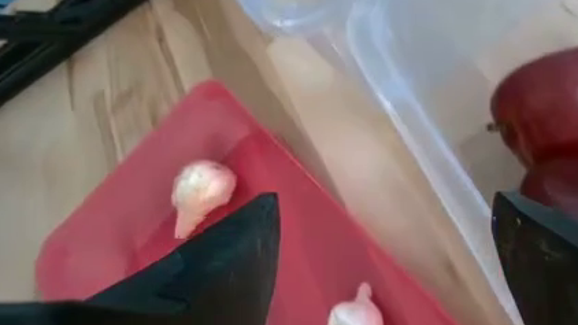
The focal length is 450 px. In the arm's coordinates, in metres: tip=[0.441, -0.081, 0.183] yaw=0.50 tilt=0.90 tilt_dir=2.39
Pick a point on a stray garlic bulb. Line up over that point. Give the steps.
Stray garlic bulb: at (355, 324)
Where the gripper would land: (486, 301)
Error right in the picture ≈ -0.075 m
Error up in the picture ≈ -0.012 m
Picture right, in the arm's axes = (cos(yaw), sin(yaw)) = (cos(0.50), sin(0.50)) = (0.878, 0.479)
Picture up, in the arm's axes = (-sin(yaw), cos(yaw)) = (-0.479, 0.878)
Move = error right × picture right + error up × picture up = -0.075 × (0.878, 0.479) + (-0.012) × (-0.479, 0.878) = (-0.060, -0.046) m
Goal = tip + move = (0.441, -0.081) + (-0.060, -0.046) = (0.381, -0.127) m
Length of the move = √((-0.060)² + (-0.046)²) = 0.076 m
Lined up before the move (within 0.02 m)? 0.076 ≥ 0.02, so no
